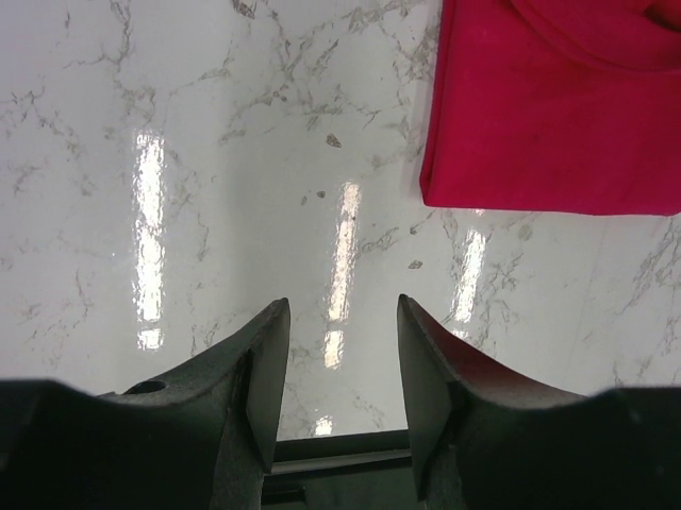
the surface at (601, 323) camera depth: 36.9 cm
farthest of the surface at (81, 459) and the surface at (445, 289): the surface at (445, 289)
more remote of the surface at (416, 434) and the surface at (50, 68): the surface at (50, 68)
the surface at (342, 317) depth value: 29.3 cm
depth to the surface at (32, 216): 22.3 cm
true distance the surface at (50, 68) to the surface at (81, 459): 23.9 cm
